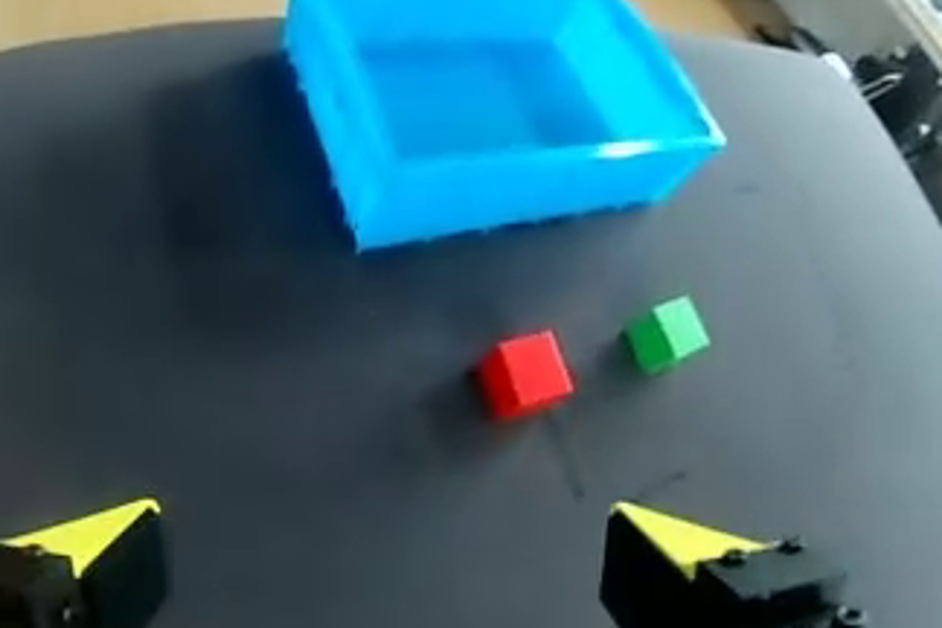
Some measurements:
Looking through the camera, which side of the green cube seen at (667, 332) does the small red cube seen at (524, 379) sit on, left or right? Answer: left
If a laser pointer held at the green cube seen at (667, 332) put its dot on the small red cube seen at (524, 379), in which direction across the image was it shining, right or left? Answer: left
